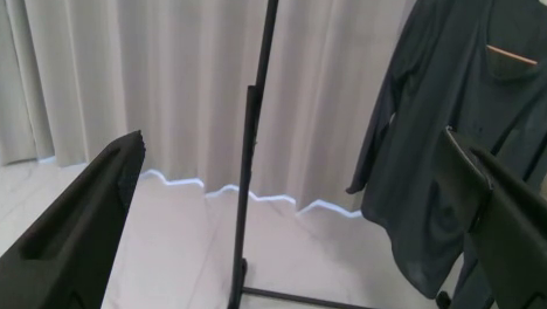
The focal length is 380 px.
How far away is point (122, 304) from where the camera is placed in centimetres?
115.5

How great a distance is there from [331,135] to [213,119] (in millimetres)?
492

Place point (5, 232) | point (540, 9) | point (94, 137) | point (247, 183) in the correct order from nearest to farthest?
point (540, 9) → point (247, 183) → point (5, 232) → point (94, 137)

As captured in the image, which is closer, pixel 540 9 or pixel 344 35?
pixel 540 9

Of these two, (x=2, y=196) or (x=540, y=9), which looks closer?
(x=540, y=9)

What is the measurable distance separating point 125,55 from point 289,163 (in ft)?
2.612

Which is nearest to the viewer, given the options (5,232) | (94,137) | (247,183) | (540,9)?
(540,9)

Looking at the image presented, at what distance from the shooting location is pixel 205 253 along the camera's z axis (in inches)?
54.79

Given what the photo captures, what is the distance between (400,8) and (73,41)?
1200 mm

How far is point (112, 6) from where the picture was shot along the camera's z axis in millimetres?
1338

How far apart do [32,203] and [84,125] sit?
0.373 metres

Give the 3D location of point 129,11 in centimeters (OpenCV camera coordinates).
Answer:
(-52.8, -52.5, 135.8)

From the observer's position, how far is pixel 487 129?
781 millimetres

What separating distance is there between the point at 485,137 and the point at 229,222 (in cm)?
102.9

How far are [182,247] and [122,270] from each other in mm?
228

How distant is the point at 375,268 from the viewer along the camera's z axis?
1458 mm

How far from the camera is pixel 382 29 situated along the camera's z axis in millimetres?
1349

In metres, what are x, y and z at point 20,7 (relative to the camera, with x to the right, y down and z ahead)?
(-0.954, -0.554, 1.372)

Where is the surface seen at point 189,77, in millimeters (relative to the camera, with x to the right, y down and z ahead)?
(-334, -305, 1502)

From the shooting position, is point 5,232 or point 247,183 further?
point 5,232

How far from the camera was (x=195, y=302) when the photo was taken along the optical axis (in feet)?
3.955

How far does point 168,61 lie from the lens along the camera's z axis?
1445mm

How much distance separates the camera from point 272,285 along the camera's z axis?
1.315 m
